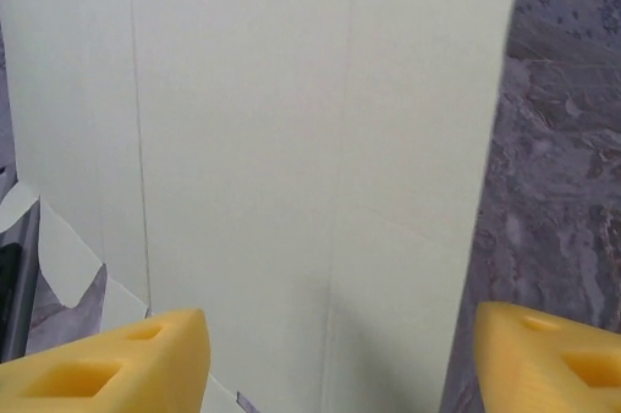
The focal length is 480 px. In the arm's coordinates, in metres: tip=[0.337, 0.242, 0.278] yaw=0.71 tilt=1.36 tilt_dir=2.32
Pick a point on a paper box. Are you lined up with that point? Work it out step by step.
Paper box: pixel (253, 98)
Spot straight below the gripper: (358, 373)
Gap right in the image ≈ -0.016 m
Gap up in the image ≈ 0.051 m
Image right, in the arm's axes = (cos(yaw), sin(yaw)) = (cos(0.71), sin(0.71)) = (0.758, 0.652)
Image up, in the arm's axes = (-sin(yaw), cos(yaw)) = (-0.652, 0.758)
Move = gap right · image right + gap up · image up = -0.016 · (0.758, 0.652) + 0.051 · (-0.652, 0.758) = (-0.045, 0.028) m
Goal = tip + move = (0.337, 0.242) + (-0.045, 0.028) = (0.292, 0.270) m
Length of the move = √((-0.045)² + 0.028²) = 0.053 m
Lined up (within 0.02 m)? 0.053 ≥ 0.02, so no
